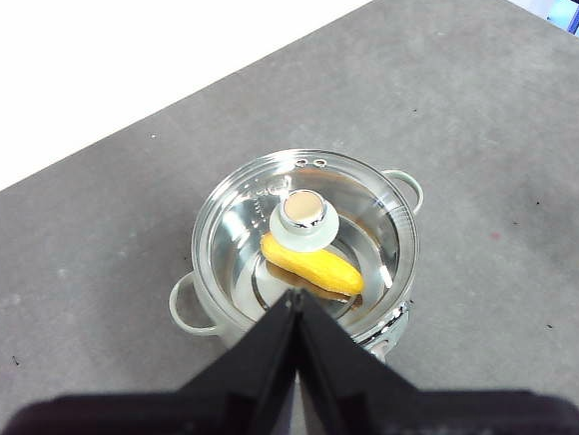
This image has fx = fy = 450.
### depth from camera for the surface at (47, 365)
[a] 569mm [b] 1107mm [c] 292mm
[a]

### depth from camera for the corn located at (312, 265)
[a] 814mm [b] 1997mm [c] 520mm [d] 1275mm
[c]

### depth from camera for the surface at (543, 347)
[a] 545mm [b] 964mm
[a]

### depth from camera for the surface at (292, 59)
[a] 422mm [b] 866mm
[b]

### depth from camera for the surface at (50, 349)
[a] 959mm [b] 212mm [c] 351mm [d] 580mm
[d]

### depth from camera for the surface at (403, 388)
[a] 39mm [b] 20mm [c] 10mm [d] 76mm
[d]

